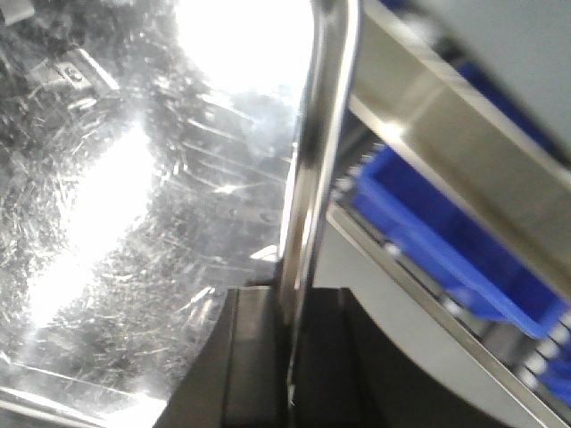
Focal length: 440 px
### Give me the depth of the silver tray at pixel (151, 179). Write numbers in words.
Six inches

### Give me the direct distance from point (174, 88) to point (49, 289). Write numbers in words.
Three inches

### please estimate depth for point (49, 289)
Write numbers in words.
Six inches

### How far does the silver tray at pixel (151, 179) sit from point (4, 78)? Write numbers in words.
Two inches

